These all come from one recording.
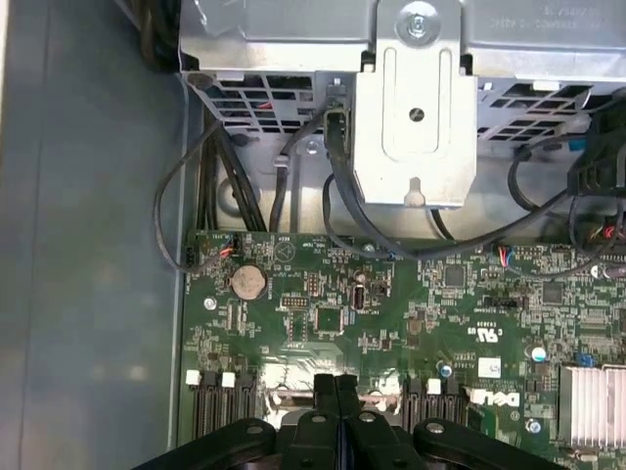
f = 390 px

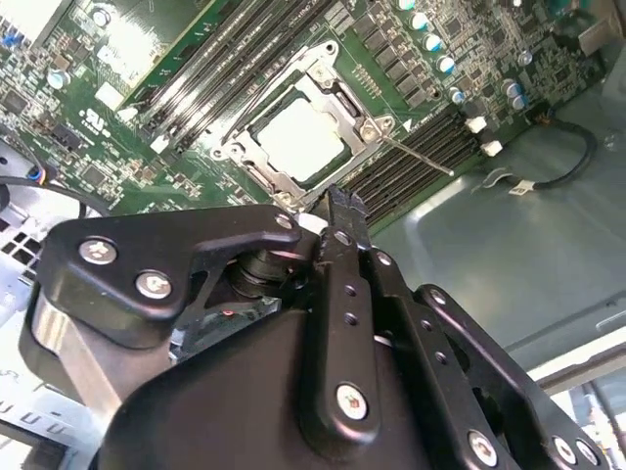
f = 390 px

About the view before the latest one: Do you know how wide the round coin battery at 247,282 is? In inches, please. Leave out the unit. 0.8
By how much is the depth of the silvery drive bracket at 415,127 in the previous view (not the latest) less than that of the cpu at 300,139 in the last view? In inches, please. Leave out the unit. 3.3
